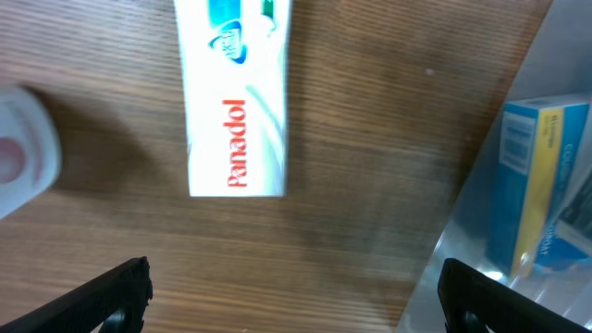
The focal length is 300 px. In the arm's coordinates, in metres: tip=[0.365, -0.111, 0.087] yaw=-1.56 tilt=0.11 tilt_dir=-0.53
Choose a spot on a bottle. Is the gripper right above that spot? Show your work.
Bottle: at (30, 142)
Where the gripper would land: (287, 181)
Offset right in the picture: about -0.133 m
Offset up in the picture: about 0.022 m
Picture right, in the arm's axes = (cos(yaw), sin(yaw)) = (cos(-1.56), sin(-1.56)) = (0.011, -1.000)
Picture up, in the arm's axes = (-sin(yaw), cos(yaw)) = (1.000, 0.011)
Move = offset right * picture right + offset up * picture up = -0.133 * (0.011, -1.000) + 0.022 * (1.000, 0.011) = (0.021, 0.133) m
Goal = tip + move = (0.365, -0.111) + (0.021, 0.133) = (0.386, 0.022) m
Length of the move = sqrt(0.021^2 + 0.133^2) = 0.135 m
Lined up (within 0.02 m)? 0.135 >= 0.02, so no
